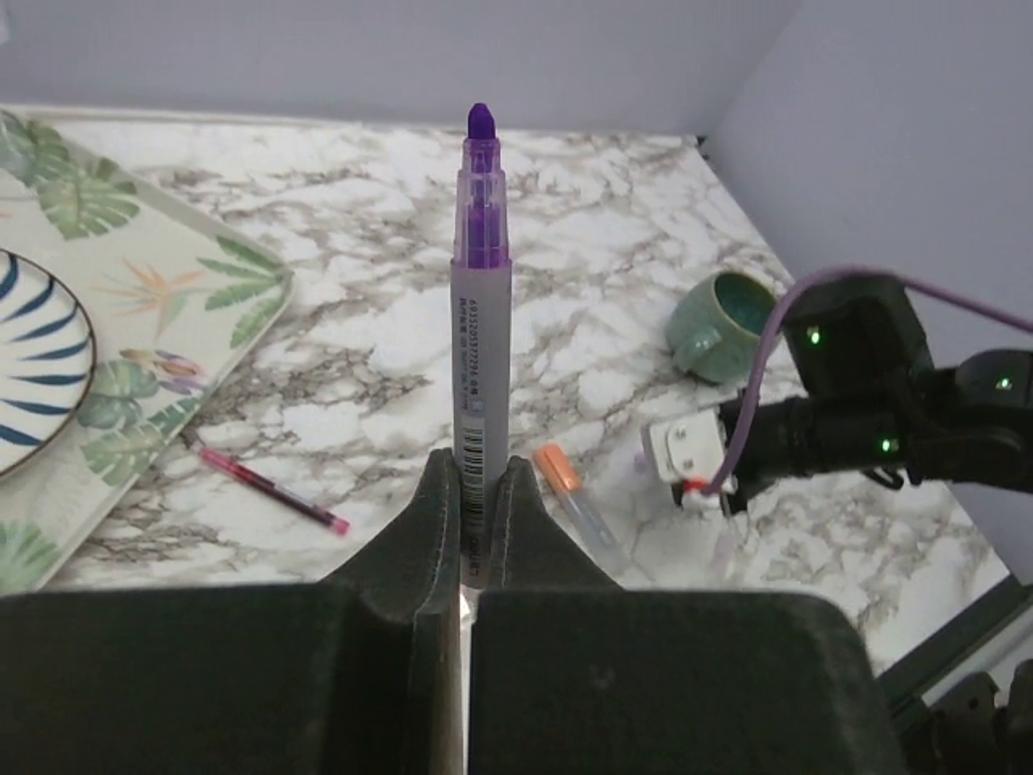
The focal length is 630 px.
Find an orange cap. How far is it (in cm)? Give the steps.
Pixel: (551, 459)
Edge pixels: (542, 446), (571, 491)
Size in pixels = sqrt((571 - 542)**2 + (491 - 446)**2) = 54 px
True size ~ 4.4 cm
Depth = focal length * true size / size in pixels = 630 * 4.4 / 54 = 51.3 cm
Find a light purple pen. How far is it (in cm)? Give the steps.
Pixel: (481, 270)
Edge pixels: (452, 346), (509, 346)
Size in pixels = 509 - 452 = 57 px
True size ~ 1.0 cm
Depth = focal length * true size / size in pixels = 630 * 1.0 / 57 = 11.1 cm
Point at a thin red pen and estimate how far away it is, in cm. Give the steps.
Pixel: (210, 456)
Edge pixels: (196, 448), (348, 530)
Size in pixels = sqrt((348 - 196)**2 + (530 - 448)**2) = 173 px
True size ~ 12.0 cm
Depth = focal length * true size / size in pixels = 630 * 12.0 / 173 = 43.7 cm
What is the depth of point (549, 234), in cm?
70.7
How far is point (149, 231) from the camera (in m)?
0.513
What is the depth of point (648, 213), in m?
0.800
